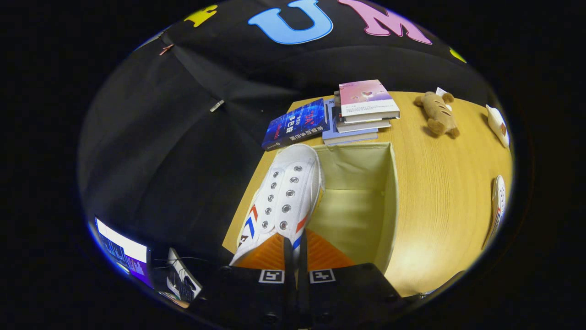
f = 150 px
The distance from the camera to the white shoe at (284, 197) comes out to 146 millimeters.
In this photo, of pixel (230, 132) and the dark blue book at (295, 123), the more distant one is pixel (230, 132).
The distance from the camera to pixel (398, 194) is 136 millimeters.
